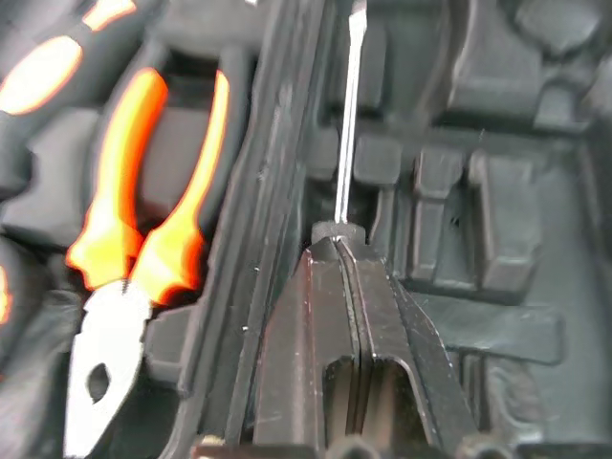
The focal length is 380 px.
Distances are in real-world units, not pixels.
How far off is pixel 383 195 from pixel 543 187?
65 mm

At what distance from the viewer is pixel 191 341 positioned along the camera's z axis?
0.107 metres

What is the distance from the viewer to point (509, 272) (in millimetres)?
117

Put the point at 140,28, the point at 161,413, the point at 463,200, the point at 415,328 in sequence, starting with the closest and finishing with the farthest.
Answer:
the point at 415,328 → the point at 161,413 → the point at 463,200 → the point at 140,28

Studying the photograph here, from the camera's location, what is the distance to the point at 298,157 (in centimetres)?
13.2

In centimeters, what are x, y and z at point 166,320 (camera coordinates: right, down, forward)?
(-4.2, 2.7, 11.4)

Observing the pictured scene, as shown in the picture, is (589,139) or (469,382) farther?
(589,139)

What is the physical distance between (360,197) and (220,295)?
58 mm

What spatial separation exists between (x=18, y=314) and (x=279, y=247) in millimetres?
82

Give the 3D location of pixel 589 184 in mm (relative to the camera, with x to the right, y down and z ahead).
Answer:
(108, -18, 142)

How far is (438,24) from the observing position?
6.41 inches

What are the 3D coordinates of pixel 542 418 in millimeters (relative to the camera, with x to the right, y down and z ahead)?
(65, 52, 102)

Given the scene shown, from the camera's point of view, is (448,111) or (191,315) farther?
(448,111)

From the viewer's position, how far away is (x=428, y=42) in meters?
0.161

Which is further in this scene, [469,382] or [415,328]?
[469,382]

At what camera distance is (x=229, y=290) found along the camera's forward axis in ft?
0.370

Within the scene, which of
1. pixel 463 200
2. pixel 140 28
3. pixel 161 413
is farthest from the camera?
pixel 140 28

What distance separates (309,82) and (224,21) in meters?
0.051

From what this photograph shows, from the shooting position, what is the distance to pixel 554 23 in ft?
0.515

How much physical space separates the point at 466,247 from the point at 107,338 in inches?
4.63

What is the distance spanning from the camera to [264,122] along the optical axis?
134 mm

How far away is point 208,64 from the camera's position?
0.517 feet

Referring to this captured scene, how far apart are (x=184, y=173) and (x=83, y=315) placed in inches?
2.25
